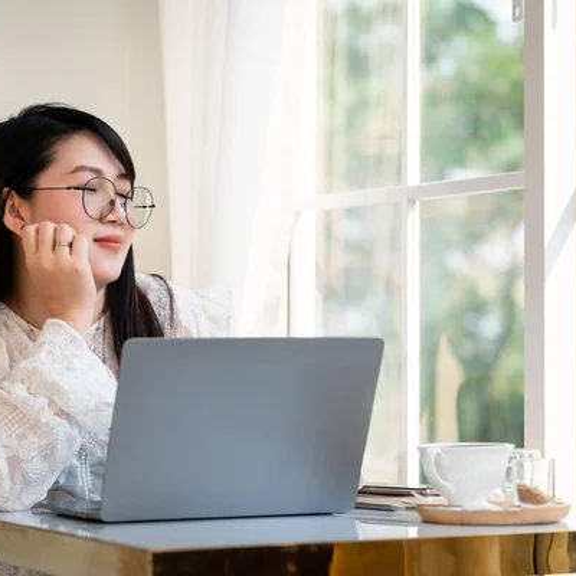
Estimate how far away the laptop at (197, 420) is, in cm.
251.2
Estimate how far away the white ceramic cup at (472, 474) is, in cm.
256.0
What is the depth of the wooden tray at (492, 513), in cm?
251.2
